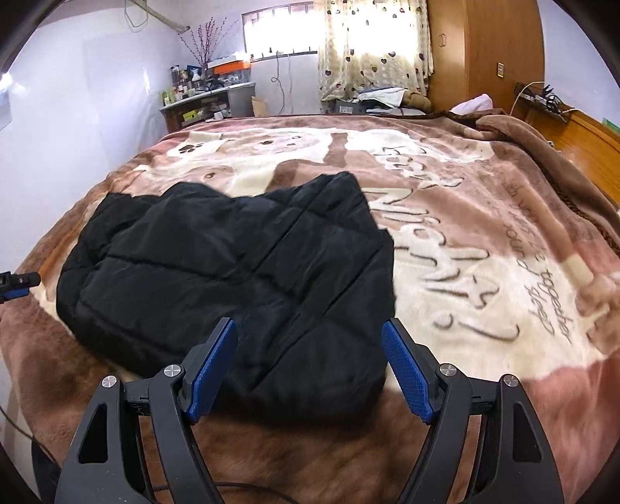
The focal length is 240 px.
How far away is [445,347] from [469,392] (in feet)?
0.726

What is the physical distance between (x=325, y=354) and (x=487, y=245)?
14.40 inches

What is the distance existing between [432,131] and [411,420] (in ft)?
3.509

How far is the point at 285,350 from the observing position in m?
0.178

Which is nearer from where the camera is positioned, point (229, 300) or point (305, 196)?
point (229, 300)

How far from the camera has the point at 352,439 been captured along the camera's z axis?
0.589ft

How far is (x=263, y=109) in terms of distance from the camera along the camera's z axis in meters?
1.732

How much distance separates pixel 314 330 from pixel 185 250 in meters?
0.151

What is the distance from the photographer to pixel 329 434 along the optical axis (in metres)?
0.186

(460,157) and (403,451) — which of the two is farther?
(460,157)

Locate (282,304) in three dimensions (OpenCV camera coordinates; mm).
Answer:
(-24, 39, 205)

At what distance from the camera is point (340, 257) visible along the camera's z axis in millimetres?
205

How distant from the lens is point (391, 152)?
2.170 ft

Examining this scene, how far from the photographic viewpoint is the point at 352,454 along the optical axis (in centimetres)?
16.9

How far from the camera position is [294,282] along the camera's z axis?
0.214 meters

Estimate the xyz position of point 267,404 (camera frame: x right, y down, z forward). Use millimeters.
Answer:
(-34, 116, 165)

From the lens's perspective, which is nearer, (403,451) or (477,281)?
(403,451)

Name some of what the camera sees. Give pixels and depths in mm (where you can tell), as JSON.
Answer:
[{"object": "wooden headboard", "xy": [581, 132]}, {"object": "blanket", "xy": [465, 240], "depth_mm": 361}, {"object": "wooden wardrobe", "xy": [484, 50]}, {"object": "cluttered shelf", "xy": [209, 101], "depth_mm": 1538}]
